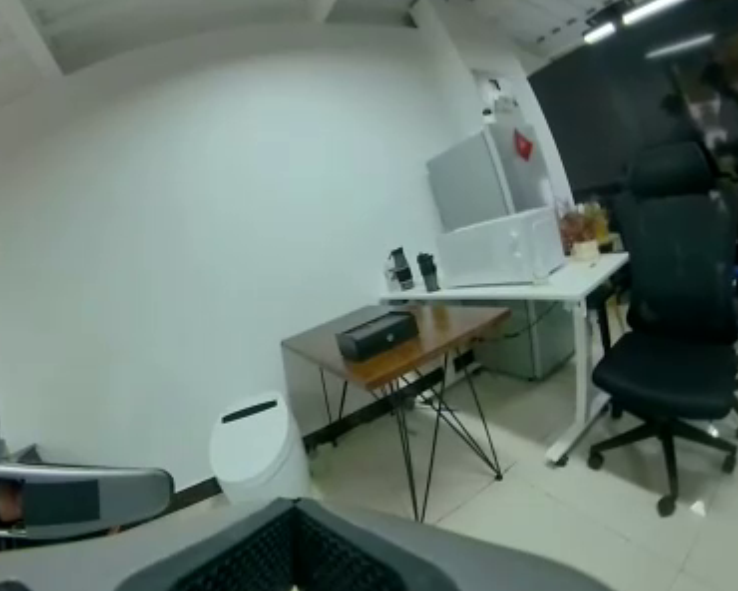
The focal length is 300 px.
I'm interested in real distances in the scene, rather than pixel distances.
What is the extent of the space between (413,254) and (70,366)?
6.986ft

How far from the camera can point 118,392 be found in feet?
3.74

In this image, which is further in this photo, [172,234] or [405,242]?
[405,242]

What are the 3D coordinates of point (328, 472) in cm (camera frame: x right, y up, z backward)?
(-18.7, -94.0, -142.1)

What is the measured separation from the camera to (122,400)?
1.15m

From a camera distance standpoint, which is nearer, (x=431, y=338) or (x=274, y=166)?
(x=431, y=338)

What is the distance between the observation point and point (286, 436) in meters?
1.08

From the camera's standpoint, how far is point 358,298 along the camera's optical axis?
1.82 meters

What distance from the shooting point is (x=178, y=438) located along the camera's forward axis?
4.180 feet

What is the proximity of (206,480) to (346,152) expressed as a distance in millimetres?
2129

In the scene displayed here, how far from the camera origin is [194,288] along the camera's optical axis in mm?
1376

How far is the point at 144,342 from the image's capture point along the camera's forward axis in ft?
4.05

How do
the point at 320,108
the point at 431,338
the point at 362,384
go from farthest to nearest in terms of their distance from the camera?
the point at 320,108 > the point at 431,338 > the point at 362,384

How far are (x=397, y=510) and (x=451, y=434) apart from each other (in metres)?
0.56

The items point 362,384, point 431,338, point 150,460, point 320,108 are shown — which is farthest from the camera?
point 320,108

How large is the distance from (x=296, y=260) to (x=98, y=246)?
41.81 inches

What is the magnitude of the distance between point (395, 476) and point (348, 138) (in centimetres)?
191.9

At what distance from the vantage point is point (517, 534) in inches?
33.28

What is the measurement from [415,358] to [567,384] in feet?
4.57

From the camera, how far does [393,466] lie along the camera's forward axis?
4.515ft

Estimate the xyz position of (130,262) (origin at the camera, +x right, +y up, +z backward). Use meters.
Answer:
(-1.173, 0.219, -1.225)

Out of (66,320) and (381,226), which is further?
(381,226)

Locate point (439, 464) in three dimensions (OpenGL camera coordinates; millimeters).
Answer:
(372, -787, -1319)
